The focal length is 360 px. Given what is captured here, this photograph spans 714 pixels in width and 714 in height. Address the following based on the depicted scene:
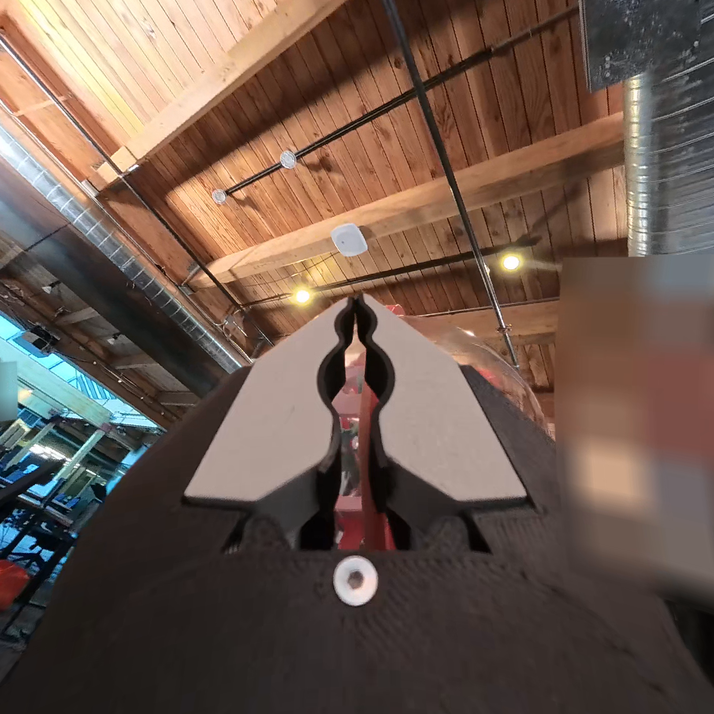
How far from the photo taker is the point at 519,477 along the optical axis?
68 millimetres

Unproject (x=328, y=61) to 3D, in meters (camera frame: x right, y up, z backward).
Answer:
(-0.184, 1.874, -2.136)

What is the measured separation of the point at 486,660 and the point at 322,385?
61 mm

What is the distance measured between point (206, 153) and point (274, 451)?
3624 mm

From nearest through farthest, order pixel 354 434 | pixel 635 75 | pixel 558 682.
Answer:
pixel 558 682 → pixel 354 434 → pixel 635 75

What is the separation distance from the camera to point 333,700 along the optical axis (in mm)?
42

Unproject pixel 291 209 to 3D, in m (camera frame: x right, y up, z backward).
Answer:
(-0.589, 1.326, -3.110)

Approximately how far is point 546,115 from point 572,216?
0.68 metres

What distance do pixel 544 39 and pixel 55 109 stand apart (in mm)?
3975

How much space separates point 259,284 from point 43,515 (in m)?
3.33

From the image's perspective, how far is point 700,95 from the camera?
1117 millimetres

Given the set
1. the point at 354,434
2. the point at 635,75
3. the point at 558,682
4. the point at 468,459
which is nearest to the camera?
the point at 558,682

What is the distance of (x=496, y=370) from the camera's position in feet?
0.57

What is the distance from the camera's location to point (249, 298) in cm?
432.5

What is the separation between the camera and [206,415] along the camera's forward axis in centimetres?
8.1

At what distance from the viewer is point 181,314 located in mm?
3686

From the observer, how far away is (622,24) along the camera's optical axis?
1.05 m

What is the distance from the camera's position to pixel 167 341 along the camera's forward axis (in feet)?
13.33

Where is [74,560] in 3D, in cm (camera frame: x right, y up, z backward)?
(-4.4, -3.1, -5.7)

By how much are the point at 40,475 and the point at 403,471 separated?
6.666ft

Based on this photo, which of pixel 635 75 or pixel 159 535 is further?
pixel 635 75

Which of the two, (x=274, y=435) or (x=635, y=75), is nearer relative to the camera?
(x=274, y=435)
